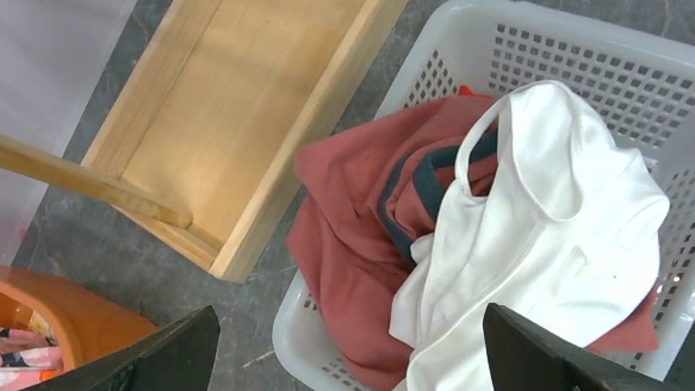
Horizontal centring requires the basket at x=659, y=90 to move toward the left.
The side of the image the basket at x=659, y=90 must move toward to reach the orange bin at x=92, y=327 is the left.
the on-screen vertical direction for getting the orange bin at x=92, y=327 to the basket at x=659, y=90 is up
